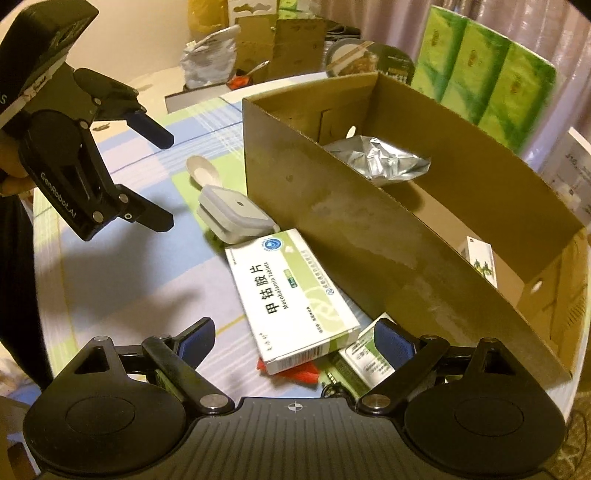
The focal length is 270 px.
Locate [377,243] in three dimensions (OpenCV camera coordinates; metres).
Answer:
(0.056, -0.008, 0.182)

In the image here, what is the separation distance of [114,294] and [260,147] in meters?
0.198

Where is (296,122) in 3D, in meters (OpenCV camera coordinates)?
(0.002, -0.143, 0.275)

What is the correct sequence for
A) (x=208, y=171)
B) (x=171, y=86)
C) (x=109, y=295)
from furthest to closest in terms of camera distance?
1. (x=171, y=86)
2. (x=208, y=171)
3. (x=109, y=295)

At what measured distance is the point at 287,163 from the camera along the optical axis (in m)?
0.213

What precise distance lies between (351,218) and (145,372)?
0.158 m

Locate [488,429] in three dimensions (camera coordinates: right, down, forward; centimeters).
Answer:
(4.1, 3.7, 3.9)

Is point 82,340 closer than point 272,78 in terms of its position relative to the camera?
Yes

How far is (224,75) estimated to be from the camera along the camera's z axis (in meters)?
1.012

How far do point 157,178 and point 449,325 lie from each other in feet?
1.185

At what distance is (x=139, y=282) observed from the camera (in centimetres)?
23.8

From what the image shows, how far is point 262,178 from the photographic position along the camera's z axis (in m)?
0.262

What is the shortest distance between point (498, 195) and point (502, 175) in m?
0.028

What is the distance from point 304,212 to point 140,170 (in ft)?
0.843

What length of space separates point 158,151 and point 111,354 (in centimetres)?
37.8

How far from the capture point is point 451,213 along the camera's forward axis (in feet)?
1.098

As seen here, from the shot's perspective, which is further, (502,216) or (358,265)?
(502,216)

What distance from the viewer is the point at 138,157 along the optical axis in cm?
34.8

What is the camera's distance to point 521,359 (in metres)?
0.118

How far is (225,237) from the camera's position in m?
0.237

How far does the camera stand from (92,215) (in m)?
0.117

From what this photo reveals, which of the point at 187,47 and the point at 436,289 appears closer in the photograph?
the point at 436,289

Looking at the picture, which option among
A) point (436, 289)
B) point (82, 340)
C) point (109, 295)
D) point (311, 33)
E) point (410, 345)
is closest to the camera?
point (410, 345)
